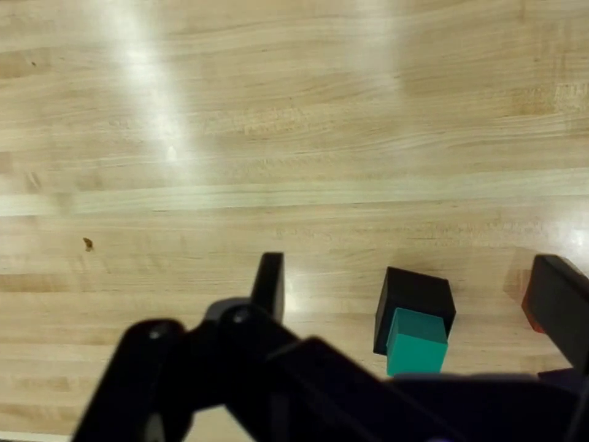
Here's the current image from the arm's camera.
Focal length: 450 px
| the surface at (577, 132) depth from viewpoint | 0.403 metres |
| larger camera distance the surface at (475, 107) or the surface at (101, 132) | The surface at (101, 132) |
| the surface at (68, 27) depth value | 0.489 metres |
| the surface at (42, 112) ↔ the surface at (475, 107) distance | 0.469 metres |
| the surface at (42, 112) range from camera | 0.530 metres |
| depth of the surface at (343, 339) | 0.535 metres |
